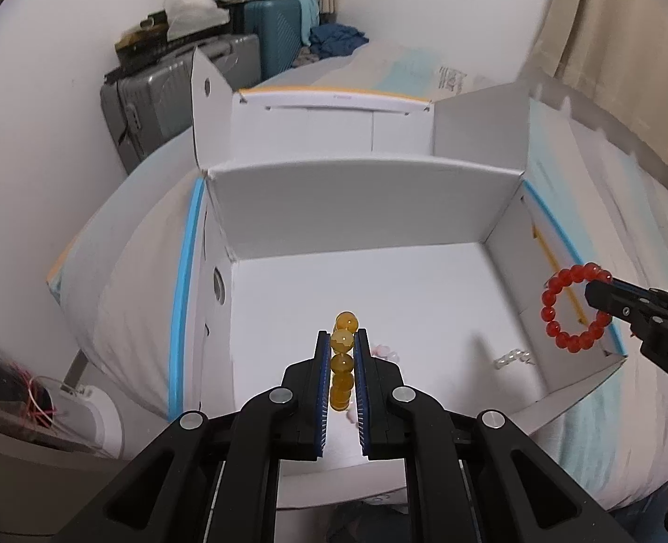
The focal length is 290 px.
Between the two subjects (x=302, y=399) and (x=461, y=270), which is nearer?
(x=302, y=399)

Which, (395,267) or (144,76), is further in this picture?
(144,76)

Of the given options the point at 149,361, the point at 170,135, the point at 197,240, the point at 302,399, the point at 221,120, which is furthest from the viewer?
the point at 170,135

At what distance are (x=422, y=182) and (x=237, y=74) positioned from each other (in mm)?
720

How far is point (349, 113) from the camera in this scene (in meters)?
0.418

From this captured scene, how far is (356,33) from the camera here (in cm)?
86.2

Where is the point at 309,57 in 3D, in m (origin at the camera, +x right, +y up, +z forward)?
(-0.096, 0.782, 0.842)

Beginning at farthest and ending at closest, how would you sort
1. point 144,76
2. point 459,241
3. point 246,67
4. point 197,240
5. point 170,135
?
point 246,67 > point 170,135 > point 144,76 > point 459,241 > point 197,240

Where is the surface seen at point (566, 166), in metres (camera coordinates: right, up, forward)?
(0.661, 0.301, 0.582)

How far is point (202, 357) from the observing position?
0.169 m

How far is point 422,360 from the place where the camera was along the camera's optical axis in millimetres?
260

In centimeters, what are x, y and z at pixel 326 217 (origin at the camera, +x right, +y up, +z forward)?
(-0.8, 5.3, 28.0)

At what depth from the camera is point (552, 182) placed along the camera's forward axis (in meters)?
0.514

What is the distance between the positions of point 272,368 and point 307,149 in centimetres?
33.5

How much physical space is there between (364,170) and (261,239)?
0.407 ft

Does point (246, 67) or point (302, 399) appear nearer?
point (302, 399)

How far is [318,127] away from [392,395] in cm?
43.4

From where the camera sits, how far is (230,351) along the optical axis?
0.825 feet

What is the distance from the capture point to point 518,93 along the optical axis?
0.245m

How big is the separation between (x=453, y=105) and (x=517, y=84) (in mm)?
150

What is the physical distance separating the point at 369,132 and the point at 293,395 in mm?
452

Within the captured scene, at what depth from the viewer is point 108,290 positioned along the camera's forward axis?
27.1 centimetres

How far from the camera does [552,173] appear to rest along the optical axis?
53.9cm
